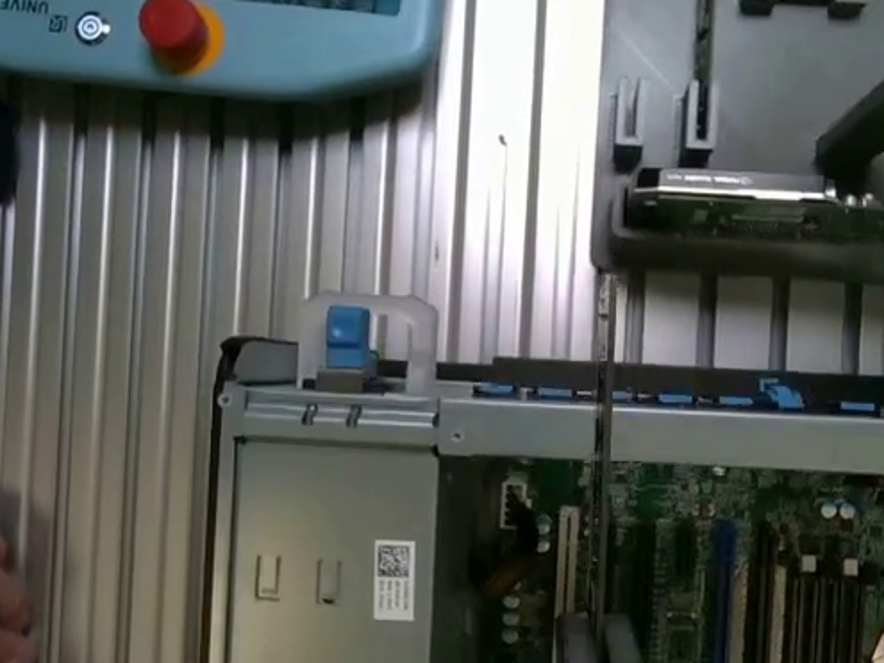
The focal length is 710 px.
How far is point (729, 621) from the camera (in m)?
0.36
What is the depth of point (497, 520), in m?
0.36
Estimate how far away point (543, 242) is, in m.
0.39
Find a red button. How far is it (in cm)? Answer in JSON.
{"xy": [174, 29], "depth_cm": 33.7}
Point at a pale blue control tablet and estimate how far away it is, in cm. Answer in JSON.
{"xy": [229, 13], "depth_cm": 35.7}
